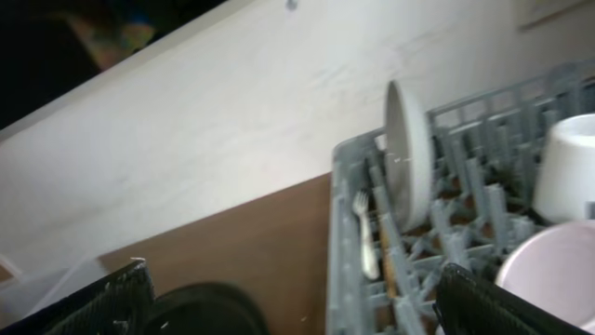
<question>From the fingertips, how far forward (along the gripper axis) is the fork?</question>
<answer>347mm</answer>
<question>How far should you strafe to line up with the fork?</question>
<answer>102mm to the right</answer>
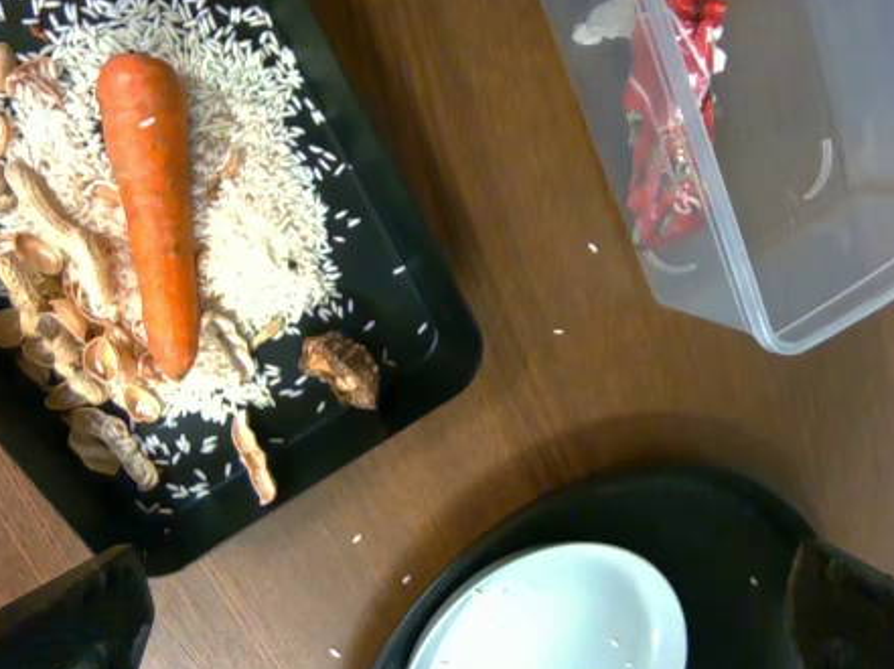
<question>From the fingertips, how far forward (along the gripper axis) is the brown chunk located at [339, 361]?</question>
<answer>201mm</answer>
<question>How far should you strafe to line up with the red snack wrapper?</question>
<answer>91mm to the right</answer>
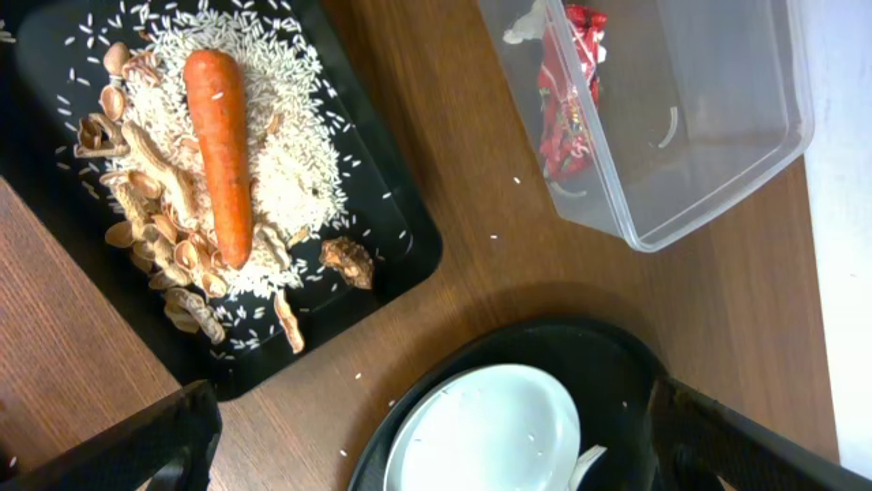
<question>From the fingertips, how far forward (along the gripper axis) is the carrot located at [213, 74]?</question>
<answer>196mm</answer>
<question>How far should you strafe to line up with the carrot?</question>
<answer>127mm to the left</answer>
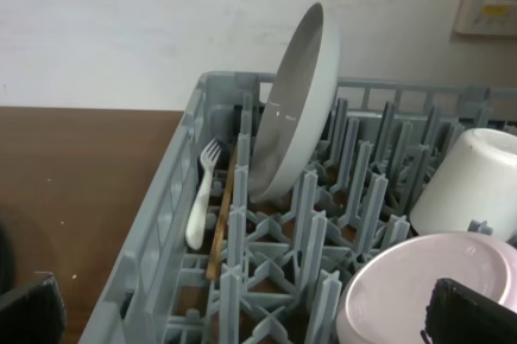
<question>From the fingertips, how far forward (along the gripper axis) is the fork?</question>
<answer>328mm</answer>
<question>How far should you strafe to line up with the fork?</question>
<answer>42mm to the left</answer>
